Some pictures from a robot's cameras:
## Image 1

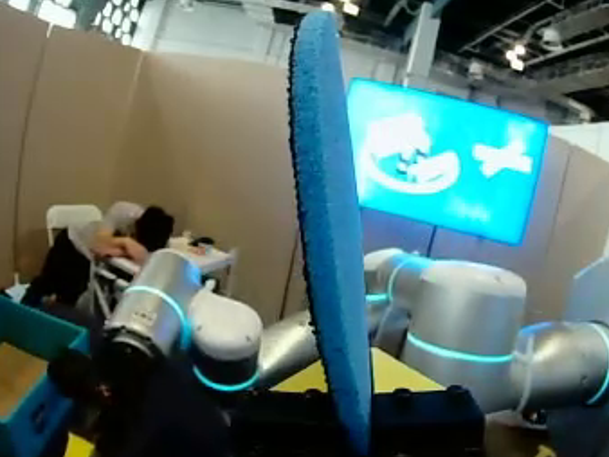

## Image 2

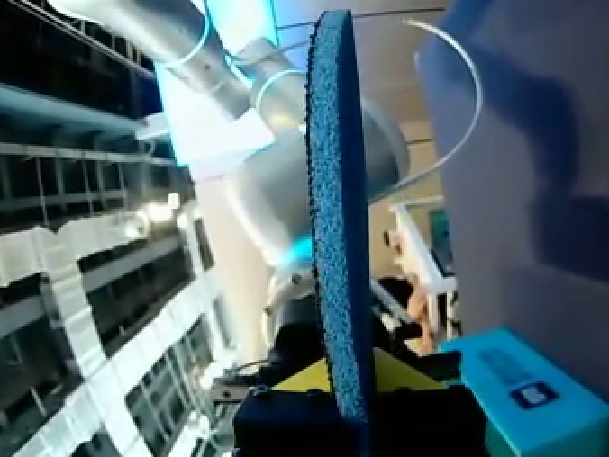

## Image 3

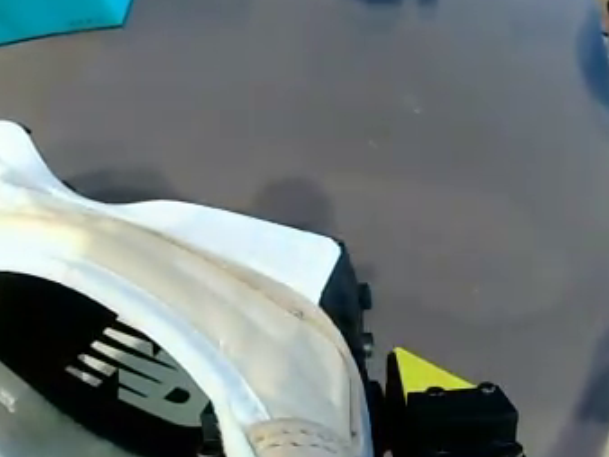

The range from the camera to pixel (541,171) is 0.36 metres.
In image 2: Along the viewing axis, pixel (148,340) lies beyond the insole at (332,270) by 5.03 metres.
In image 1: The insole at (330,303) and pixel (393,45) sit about 7.67 metres from each other.
